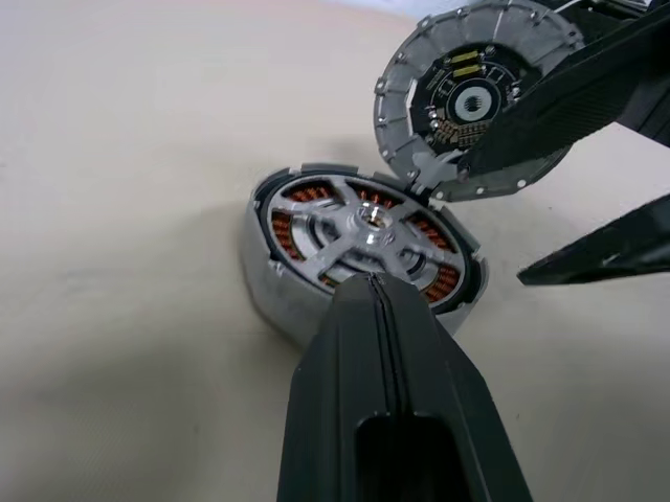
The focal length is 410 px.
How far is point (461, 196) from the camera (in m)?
0.172
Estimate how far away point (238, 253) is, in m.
0.166
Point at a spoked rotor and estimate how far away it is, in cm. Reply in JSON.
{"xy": [366, 220], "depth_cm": 15.6}
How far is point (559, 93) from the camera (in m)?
0.120
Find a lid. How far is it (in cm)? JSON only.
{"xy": [472, 99], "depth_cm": 16.6}
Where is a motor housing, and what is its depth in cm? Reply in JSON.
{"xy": [263, 263], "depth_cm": 13.7}
